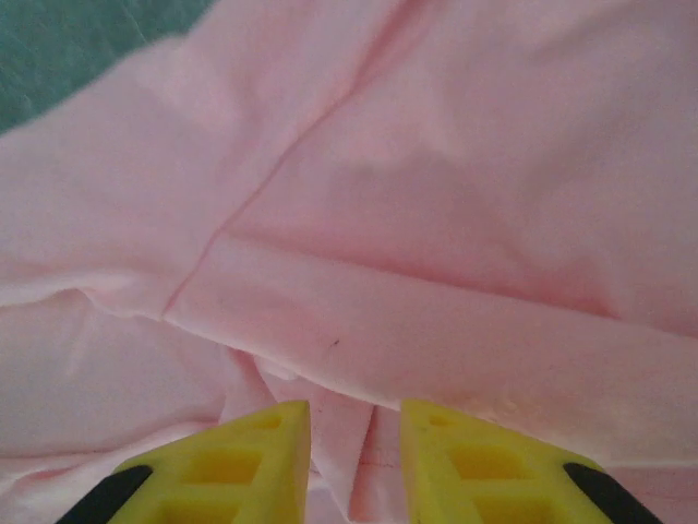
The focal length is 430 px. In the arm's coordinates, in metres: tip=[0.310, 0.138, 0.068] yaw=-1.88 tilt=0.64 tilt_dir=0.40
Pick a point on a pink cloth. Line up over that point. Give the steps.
Pink cloth: at (354, 207)
Going straight down, the gripper lands at: (397, 387)
Error right in the image ≈ -0.020 m
Error up in the image ≈ 0.052 m
Image right, in the arm's axes = (cos(yaw), sin(yaw)) = (cos(-1.88), sin(-1.88)) = (-0.304, -0.953)
Image up, in the arm's axes = (-sin(yaw), cos(yaw)) = (0.953, -0.304)
Move = error right × image right + error up × image up = -0.020 × (-0.304, -0.953) + 0.052 × (0.953, -0.304) = (0.056, 0.003) m
New position = tip + move = (0.310, 0.138) + (0.056, 0.003) = (0.366, 0.141) m
Distance to move = √(0.056² + 0.003²) = 0.056 m
Lined up before moving (within 0.02 m)? 0.056 ≥ 0.02, so no
